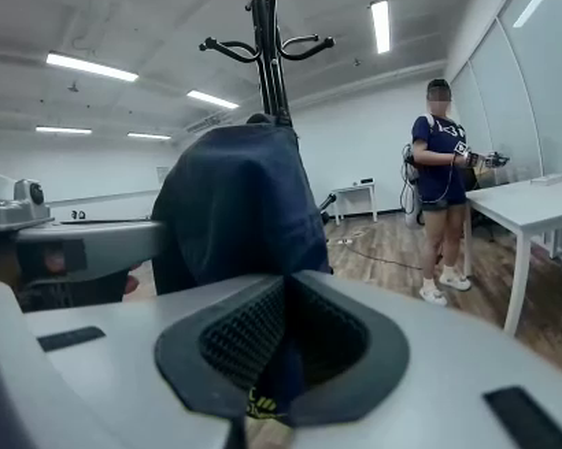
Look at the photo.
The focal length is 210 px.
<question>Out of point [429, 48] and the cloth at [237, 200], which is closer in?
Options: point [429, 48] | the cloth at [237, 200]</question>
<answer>the cloth at [237, 200]</answer>
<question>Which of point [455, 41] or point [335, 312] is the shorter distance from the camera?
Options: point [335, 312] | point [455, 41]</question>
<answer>point [335, 312]</answer>
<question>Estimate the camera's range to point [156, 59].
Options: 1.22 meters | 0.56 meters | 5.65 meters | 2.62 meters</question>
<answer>2.62 meters</answer>
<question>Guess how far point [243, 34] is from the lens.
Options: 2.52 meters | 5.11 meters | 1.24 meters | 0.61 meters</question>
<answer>2.52 meters</answer>
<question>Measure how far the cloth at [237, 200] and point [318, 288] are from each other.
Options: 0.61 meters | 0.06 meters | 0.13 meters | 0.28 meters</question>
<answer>0.06 meters</answer>
